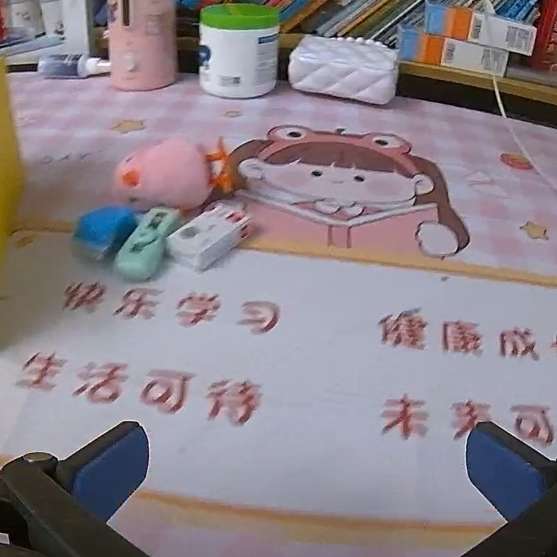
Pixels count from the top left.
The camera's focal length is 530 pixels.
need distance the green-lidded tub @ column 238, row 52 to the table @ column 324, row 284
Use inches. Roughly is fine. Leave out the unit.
13
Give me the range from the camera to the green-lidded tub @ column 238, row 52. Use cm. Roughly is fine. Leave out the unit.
55
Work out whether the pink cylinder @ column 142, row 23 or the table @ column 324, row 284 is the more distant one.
pink cylinder
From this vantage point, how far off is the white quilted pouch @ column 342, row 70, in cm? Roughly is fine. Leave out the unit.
57
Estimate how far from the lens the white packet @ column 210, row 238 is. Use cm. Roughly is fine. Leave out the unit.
35
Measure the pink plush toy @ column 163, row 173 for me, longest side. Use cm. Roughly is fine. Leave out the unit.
9
